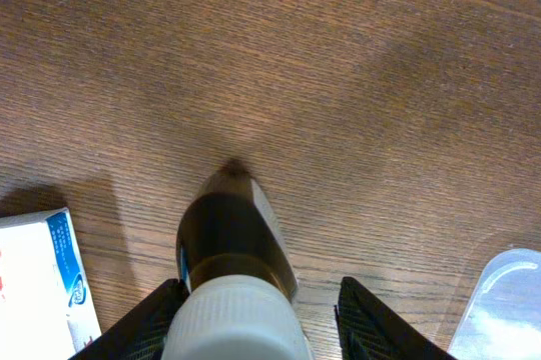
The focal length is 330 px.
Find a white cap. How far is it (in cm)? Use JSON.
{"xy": [236, 324], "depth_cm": 6.3}
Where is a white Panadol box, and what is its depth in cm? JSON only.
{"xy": [12, 261], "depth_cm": 14.0}
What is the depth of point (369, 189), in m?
0.167
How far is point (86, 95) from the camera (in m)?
0.156
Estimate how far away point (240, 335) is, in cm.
6.1
